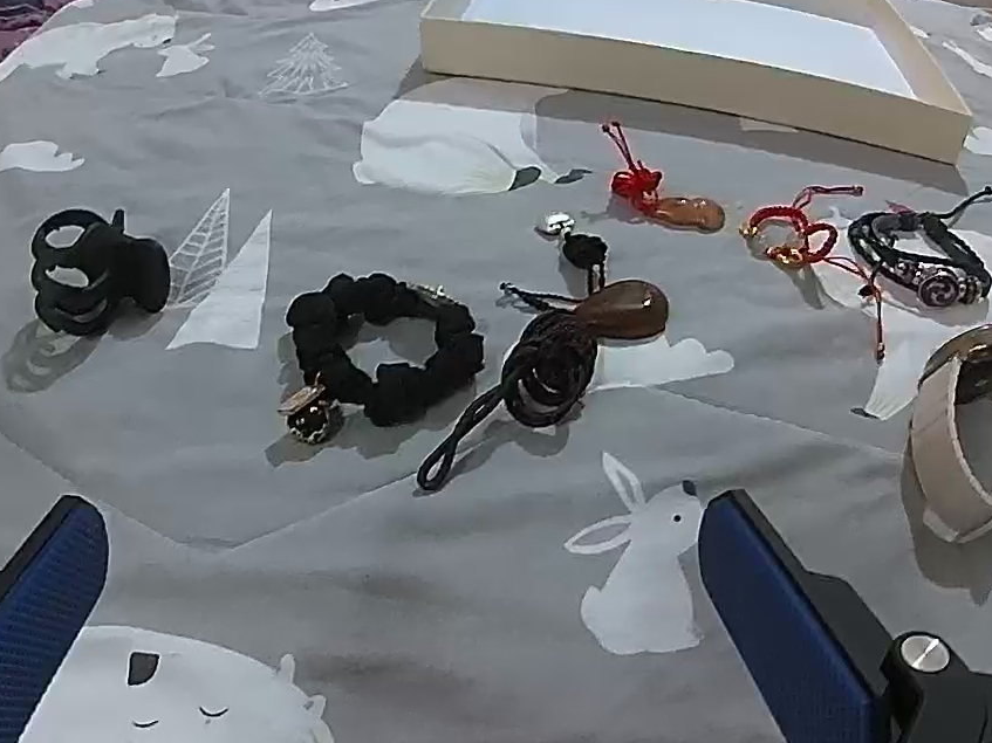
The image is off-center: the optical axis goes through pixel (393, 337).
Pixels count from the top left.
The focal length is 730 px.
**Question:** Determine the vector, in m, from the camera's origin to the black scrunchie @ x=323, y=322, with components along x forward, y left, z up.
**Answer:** (0.245, 0.025, -0.007)

